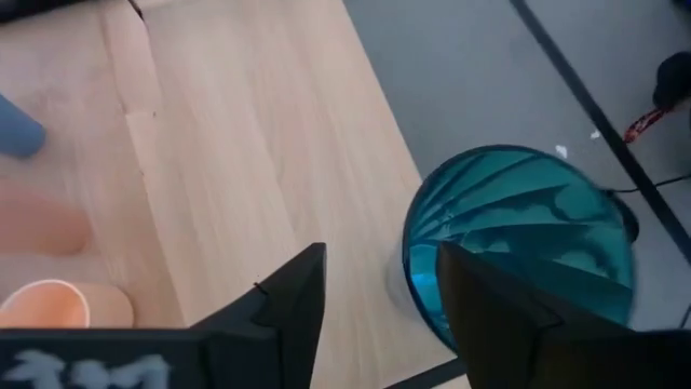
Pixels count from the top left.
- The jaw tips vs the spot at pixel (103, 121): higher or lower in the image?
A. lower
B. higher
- A
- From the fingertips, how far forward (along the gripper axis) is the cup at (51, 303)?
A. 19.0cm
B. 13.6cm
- A
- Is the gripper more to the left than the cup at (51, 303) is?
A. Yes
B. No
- B
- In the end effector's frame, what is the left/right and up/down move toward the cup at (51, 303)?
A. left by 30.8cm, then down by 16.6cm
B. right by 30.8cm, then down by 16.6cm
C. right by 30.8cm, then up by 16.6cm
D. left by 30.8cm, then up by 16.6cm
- A
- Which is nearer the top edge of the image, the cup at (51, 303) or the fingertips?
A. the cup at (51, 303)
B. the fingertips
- B
